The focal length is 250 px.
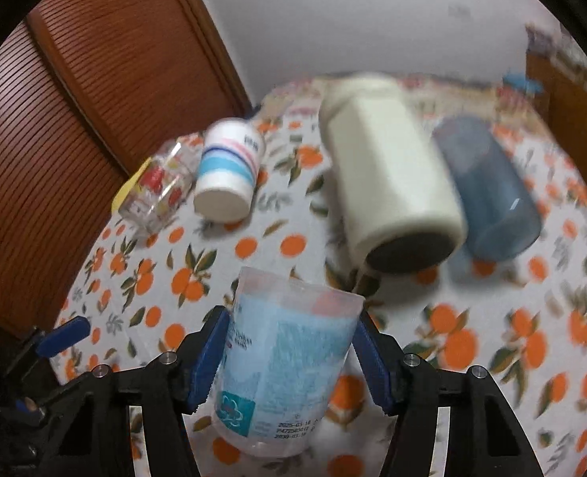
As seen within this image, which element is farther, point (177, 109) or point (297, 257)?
point (177, 109)

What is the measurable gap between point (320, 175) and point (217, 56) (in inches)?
47.12

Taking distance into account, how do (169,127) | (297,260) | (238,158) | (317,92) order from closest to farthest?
(297,260)
(238,158)
(169,127)
(317,92)

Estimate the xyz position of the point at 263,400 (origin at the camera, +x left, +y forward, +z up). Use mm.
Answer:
(12, 80, -63)

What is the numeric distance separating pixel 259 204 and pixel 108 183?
75.0 centimetres

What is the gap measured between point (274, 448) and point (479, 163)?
0.635 feet

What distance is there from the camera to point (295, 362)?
0.08m

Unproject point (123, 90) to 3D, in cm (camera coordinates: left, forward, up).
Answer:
(59.5, 59.0, 53.2)

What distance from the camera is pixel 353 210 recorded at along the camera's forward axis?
4.94 inches

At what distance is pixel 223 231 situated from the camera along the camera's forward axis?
0.23m

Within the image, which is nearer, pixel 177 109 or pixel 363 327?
pixel 363 327

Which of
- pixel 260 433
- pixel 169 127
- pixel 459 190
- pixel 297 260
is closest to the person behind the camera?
pixel 260 433

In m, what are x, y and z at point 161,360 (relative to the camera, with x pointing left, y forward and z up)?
(0.046, 0.069, -0.042)

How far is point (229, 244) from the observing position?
0.21 metres

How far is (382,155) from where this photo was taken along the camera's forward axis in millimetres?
120

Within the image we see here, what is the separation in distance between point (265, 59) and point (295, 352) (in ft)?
7.77

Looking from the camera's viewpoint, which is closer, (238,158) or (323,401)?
(323,401)

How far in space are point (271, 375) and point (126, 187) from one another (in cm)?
65.0

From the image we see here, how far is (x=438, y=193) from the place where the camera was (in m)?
0.10

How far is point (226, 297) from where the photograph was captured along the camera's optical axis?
0.18 metres

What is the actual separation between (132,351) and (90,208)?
2.298 feet

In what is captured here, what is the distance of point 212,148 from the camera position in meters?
0.21

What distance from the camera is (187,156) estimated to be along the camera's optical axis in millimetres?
260
